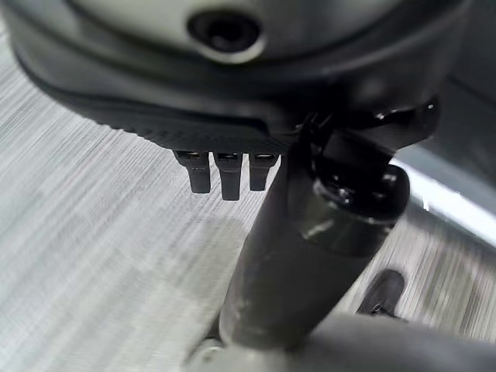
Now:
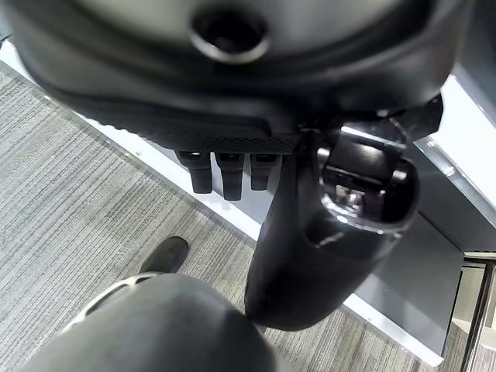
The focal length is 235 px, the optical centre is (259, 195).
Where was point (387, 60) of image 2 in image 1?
on the gripper
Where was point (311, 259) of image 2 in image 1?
on the gripper
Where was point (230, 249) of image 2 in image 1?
hidden
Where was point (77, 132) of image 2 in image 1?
hidden
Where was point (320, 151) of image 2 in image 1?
moved
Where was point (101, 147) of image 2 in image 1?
hidden
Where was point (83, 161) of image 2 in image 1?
hidden
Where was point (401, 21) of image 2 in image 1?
on the gripper
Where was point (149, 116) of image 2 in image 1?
on the gripper
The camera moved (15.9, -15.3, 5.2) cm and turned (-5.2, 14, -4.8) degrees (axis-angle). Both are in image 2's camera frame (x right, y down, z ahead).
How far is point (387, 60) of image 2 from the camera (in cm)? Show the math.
Match in image 1: it moves with the camera, so can't triangulate
Estimated depth ≈ 4.7 cm
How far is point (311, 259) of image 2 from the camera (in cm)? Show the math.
Match in image 1: it moves with the camera, so can't triangulate
Estimated depth ≈ 5.9 cm
